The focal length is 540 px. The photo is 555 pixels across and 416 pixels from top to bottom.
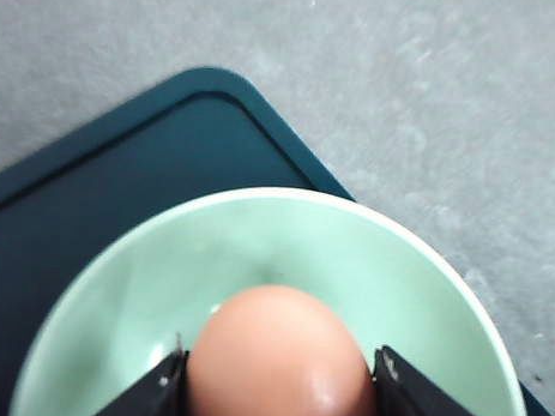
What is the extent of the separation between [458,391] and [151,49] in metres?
0.20

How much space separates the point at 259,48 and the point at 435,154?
0.330 feet

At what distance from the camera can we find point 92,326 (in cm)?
16.1

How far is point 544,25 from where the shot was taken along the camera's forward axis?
30.5cm

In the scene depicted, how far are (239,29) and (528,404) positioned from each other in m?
0.21

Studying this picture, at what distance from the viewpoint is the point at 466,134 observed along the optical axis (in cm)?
26.8

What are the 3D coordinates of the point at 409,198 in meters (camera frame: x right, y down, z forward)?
(0.061, -0.004, 0.250)

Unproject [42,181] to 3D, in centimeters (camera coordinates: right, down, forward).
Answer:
(-9.6, -1.1, 22.6)

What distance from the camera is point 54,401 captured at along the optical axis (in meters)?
0.15

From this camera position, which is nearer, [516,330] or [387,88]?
[516,330]

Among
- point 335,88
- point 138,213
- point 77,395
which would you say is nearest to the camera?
point 77,395

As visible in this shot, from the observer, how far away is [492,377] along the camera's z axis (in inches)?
6.29

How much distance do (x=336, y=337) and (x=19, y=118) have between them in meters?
0.19

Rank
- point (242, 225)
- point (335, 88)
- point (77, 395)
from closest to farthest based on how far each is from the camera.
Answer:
point (77, 395) < point (242, 225) < point (335, 88)

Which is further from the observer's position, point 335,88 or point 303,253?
point 335,88

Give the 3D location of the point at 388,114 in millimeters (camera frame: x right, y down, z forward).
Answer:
(54, -46, 268)

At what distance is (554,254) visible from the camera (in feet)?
0.81

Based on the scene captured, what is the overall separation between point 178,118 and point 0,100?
7.7 cm

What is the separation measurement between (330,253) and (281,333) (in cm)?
8.0

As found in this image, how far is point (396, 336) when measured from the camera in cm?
19.2

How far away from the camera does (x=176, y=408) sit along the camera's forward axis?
10.8cm

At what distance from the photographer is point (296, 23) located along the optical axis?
28.4 cm

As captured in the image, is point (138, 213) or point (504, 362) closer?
point (504, 362)
